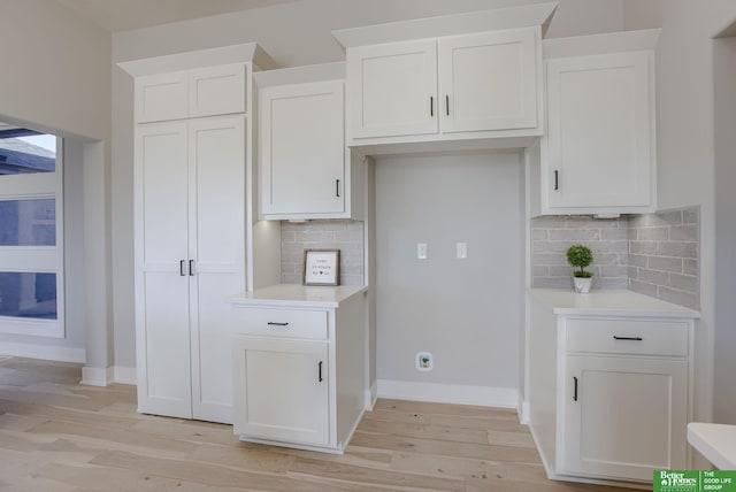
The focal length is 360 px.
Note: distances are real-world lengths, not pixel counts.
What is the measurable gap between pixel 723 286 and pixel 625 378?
22.7 inches

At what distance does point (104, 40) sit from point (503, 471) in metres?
4.49

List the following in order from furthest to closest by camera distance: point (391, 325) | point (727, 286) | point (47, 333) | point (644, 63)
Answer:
point (47, 333), point (391, 325), point (644, 63), point (727, 286)

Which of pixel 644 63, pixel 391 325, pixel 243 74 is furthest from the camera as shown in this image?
pixel 391 325

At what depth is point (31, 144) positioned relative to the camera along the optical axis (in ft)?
12.6

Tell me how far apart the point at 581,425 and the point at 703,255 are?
97cm

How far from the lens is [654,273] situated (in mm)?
2029

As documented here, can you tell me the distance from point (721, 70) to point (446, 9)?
1692mm

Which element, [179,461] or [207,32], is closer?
[179,461]

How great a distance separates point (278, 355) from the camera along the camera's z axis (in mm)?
2125

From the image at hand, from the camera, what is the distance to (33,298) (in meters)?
3.95

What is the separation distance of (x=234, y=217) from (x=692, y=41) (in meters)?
2.60

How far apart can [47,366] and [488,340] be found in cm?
427

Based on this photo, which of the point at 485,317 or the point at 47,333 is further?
the point at 47,333

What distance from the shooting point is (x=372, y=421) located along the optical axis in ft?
8.16

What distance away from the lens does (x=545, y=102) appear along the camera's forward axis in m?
2.06

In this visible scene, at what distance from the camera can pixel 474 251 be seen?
268cm

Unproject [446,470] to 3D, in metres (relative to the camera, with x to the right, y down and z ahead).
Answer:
(0.43, 1.21, 1.97)

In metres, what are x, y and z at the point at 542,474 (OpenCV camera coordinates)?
(0.92, 1.21, 1.93)

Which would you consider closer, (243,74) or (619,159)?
(619,159)

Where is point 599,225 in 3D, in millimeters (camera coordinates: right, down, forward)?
(1499, -130, 2355)

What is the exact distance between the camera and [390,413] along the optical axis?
259cm

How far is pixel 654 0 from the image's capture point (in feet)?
6.57
